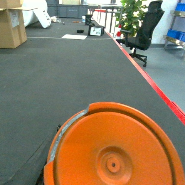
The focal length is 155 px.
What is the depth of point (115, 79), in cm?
72.2
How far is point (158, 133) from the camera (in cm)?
6.7
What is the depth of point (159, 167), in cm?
6.5
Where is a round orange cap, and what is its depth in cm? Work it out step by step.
Location: (115, 150)
Edge pixels: (51, 143), (172, 143)
Size in pixels = 172 − 51 = 121 px
Real size ≈ 5.4 cm
Distance from the camera = focal length × real size / size in pixels = 155 × 5.4 / 121 = 6.9 cm
